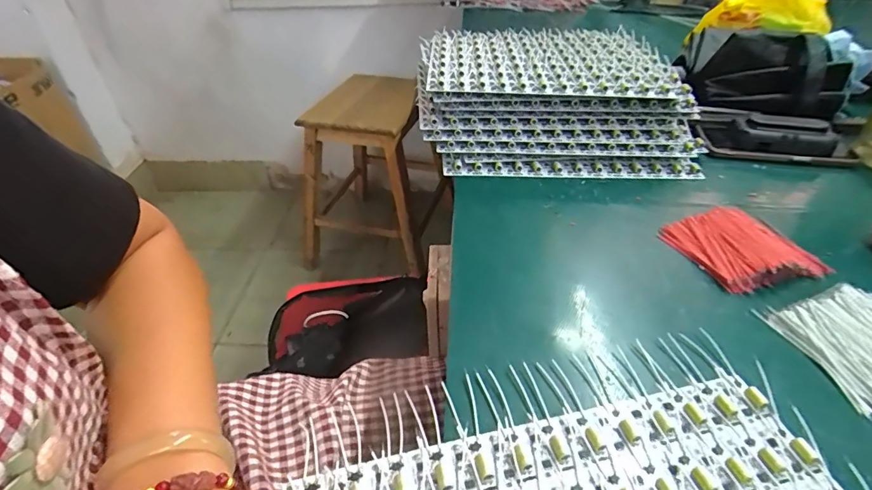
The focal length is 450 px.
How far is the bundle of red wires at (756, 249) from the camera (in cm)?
40.1
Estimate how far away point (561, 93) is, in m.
0.56
